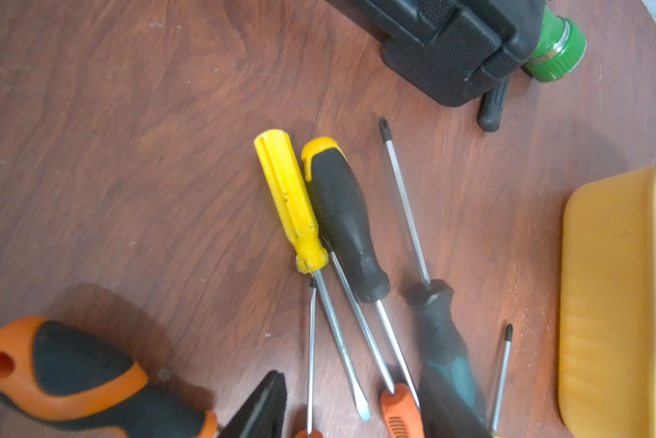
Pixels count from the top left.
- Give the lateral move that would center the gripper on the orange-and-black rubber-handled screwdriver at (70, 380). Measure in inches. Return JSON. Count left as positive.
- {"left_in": 3.8}
